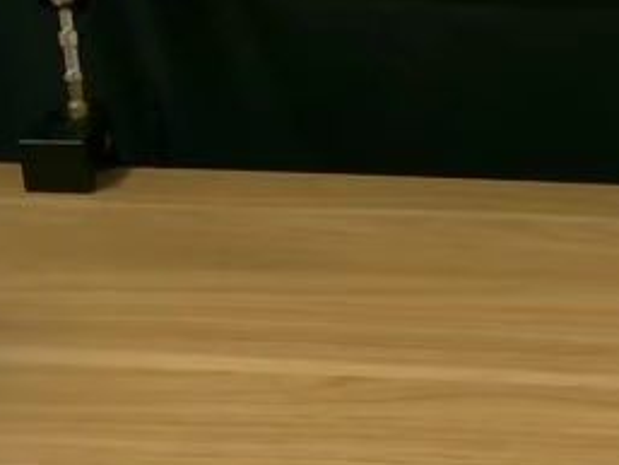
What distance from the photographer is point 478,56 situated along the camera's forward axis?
67.4cm

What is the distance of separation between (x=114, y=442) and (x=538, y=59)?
17.08 inches

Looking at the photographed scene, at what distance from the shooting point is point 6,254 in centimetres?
52.8

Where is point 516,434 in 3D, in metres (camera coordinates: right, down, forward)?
(0.085, 0.083, 0.375)

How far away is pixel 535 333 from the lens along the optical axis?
0.447 metres

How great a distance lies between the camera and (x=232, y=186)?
611 millimetres

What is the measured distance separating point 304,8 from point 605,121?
0.231m

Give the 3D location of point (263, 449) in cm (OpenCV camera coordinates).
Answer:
(-1.8, 8.7, 36.8)

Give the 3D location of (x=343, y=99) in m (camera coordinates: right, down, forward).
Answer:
(0.025, -0.097, 0.700)

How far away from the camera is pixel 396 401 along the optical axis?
0.397m

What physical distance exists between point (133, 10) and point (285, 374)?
37.8cm

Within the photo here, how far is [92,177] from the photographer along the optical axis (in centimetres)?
60.5

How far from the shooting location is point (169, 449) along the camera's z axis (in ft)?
1.210

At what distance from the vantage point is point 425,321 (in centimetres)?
45.7

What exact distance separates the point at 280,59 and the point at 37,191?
0.667 feet

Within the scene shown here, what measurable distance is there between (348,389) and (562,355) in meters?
0.104

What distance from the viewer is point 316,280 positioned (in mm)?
495

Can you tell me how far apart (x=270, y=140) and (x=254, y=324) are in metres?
0.289
